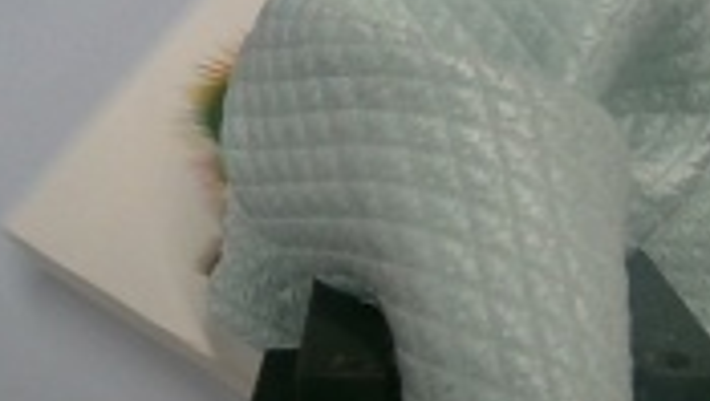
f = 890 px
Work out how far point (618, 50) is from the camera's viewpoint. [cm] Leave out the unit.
8.4

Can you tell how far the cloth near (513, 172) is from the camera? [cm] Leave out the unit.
7.1

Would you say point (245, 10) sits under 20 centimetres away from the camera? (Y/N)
Y

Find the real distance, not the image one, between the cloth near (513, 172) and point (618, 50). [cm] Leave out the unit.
2.2

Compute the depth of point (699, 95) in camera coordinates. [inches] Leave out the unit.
3.8

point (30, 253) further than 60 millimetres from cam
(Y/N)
Y

